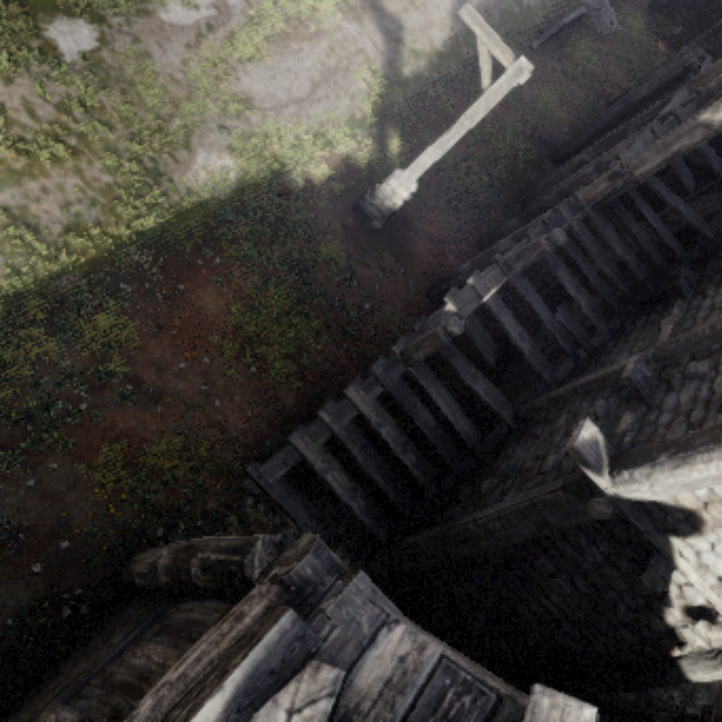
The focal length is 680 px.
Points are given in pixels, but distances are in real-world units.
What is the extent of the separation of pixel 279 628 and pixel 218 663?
0.47 m

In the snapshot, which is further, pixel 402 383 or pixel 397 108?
pixel 397 108

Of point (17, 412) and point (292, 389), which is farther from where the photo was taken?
point (292, 389)

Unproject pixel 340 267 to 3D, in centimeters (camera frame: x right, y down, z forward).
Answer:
(-34, -192, 1347)

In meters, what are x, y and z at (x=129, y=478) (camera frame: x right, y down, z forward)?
(-3.18, 1.59, 10.10)

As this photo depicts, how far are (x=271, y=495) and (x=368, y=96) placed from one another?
965 centimetres

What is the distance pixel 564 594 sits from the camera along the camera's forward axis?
28.8 feet

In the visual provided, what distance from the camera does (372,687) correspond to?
4.64 metres

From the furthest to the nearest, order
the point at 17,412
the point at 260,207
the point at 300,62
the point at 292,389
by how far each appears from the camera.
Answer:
the point at 300,62, the point at 260,207, the point at 292,389, the point at 17,412

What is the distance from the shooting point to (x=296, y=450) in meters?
10.7

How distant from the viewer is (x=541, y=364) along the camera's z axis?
437 inches

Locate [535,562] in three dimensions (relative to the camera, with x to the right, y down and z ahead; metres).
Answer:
(2.27, 2.56, 8.71)

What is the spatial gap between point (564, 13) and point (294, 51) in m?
12.1

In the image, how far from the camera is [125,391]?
10.5 metres

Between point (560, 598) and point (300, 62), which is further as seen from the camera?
point (300, 62)

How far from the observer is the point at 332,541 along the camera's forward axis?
10.8 m

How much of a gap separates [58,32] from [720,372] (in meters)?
11.9

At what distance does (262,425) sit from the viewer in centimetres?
1137

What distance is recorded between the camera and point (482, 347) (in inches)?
433

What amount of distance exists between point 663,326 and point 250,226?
7.46 metres

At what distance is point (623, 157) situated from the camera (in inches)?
422

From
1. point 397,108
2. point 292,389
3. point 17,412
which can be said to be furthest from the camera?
point 397,108

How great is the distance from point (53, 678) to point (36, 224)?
6243mm
